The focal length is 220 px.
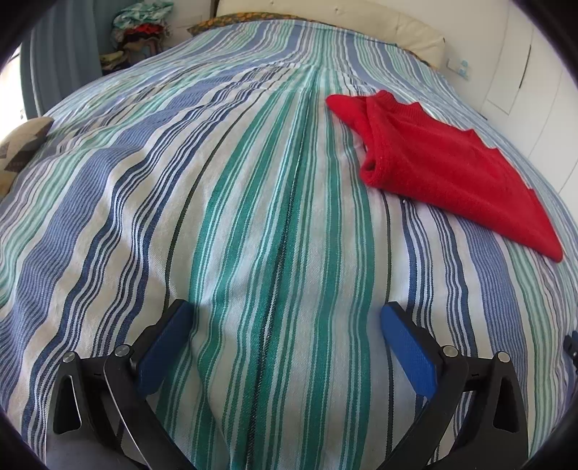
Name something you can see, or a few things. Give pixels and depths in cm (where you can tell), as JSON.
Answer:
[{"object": "blue curtain", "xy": [61, 61]}, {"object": "red knit garment", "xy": [444, 169], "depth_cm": 16.1}, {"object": "striped bedspread", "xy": [252, 202], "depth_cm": 12.0}, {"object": "patterned cushion", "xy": [18, 152]}]

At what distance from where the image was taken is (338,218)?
12.0 cm

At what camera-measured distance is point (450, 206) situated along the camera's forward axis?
0.136 meters

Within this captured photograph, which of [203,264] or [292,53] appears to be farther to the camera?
[292,53]

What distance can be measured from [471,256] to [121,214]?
0.755 ft

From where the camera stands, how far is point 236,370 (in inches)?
2.90

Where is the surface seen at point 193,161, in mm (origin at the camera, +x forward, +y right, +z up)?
(137, -64, 55)

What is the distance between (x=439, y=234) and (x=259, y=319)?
0.123 m

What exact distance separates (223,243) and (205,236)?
1.0 cm

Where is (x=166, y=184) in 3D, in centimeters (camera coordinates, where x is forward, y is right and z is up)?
(12.2, -7.5, 3.5)

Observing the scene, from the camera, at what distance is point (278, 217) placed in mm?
115

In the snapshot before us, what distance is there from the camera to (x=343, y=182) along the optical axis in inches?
5.47

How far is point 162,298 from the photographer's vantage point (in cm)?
8.8

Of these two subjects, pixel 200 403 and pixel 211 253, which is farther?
pixel 211 253

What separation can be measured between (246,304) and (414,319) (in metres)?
0.083

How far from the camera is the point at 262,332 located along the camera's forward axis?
0.272 ft

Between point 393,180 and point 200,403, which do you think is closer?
point 200,403

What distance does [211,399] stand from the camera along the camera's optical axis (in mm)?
66
